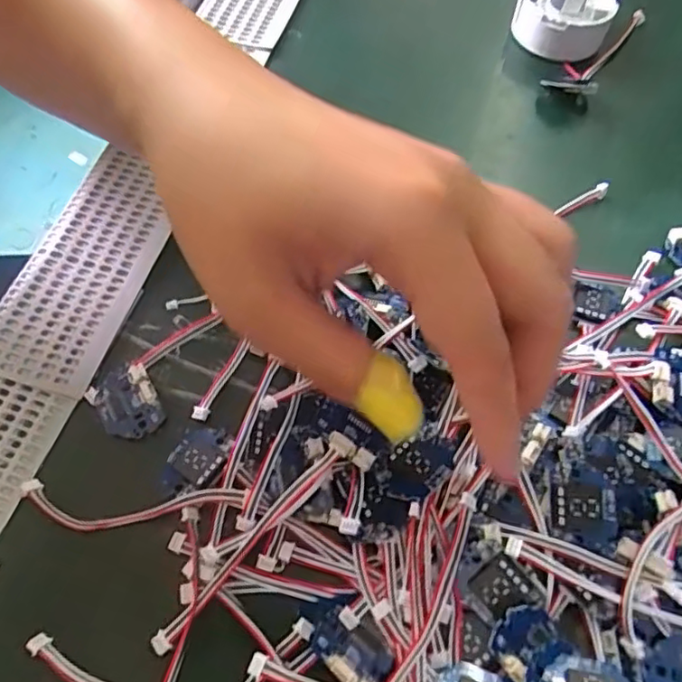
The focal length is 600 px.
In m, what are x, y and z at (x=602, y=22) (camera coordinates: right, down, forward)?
(0.151, -0.183, 0.339)

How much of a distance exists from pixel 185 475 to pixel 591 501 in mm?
144

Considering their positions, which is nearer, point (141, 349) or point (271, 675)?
point (271, 675)

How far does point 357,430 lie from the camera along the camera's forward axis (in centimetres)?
21.9

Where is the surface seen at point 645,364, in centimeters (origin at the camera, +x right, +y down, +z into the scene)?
(11.9, 0.9, 23.3)

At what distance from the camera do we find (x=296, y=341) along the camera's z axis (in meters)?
0.157

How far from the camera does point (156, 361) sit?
25.3 cm

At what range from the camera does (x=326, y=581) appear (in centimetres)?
21.3

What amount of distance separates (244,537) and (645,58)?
13.92 inches

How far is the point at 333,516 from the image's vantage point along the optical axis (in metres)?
0.218

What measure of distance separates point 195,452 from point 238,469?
18 mm

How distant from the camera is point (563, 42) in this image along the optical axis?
13.33 inches

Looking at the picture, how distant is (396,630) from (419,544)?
0.028 metres

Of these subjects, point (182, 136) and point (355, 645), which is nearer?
point (182, 136)

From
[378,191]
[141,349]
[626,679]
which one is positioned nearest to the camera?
[378,191]

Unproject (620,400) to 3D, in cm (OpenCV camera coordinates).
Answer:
(10.8, 2.3, 23.1)

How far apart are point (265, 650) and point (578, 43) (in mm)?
347

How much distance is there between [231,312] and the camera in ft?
0.523

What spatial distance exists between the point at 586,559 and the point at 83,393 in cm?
19.6

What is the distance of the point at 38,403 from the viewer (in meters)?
0.242

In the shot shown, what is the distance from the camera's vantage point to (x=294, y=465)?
0.726 ft

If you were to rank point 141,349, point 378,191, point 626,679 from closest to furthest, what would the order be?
point 378,191 < point 626,679 < point 141,349
